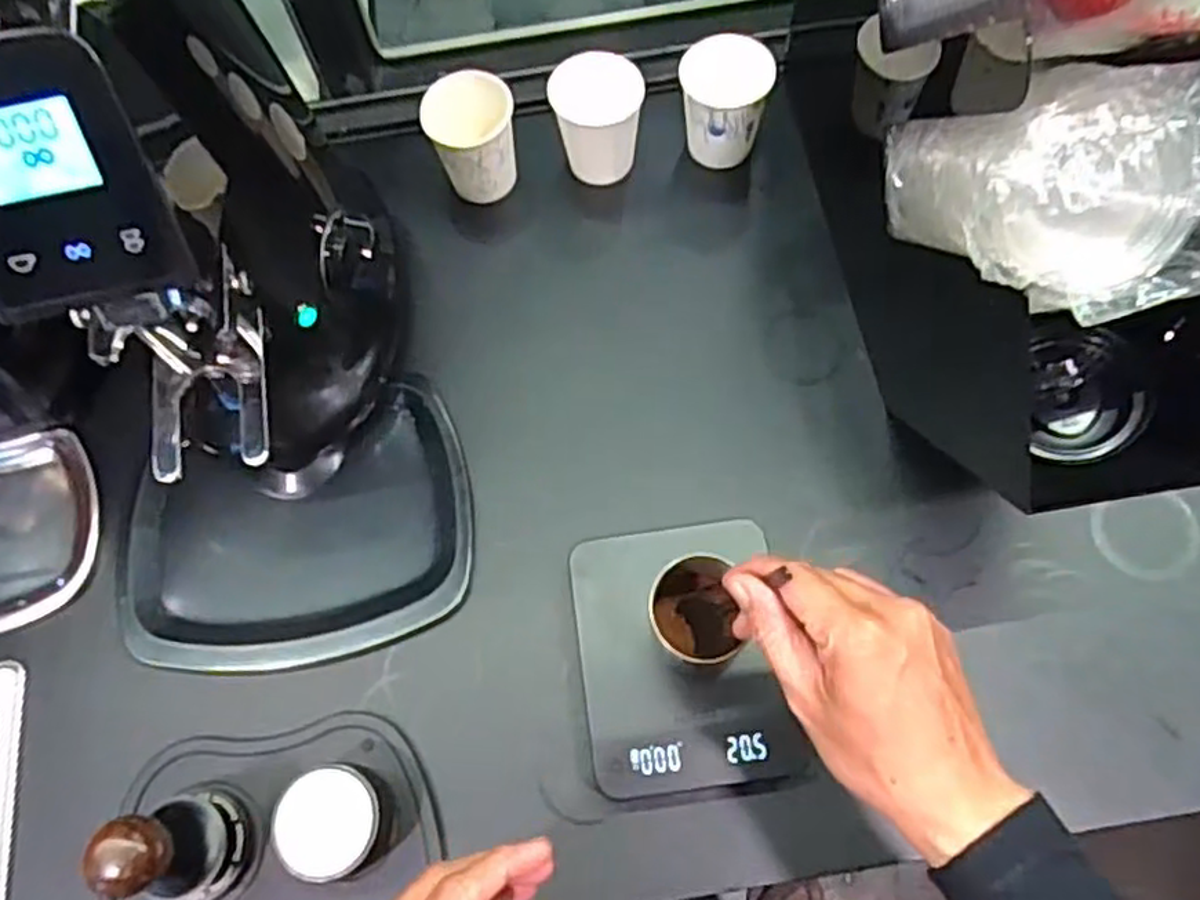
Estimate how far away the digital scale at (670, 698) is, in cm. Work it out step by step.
Endpoints: (668, 529), (704, 790)
Actual size ~ 16.7 cm
Size in pixels = sqrt((704 - 668)**2 + (790 - 529)**2) = 263 px
Focal length ~ 860 px
Depth = focal length * actual size / size in pixels = 860 * 16.7 / 263 = 54.6 cm
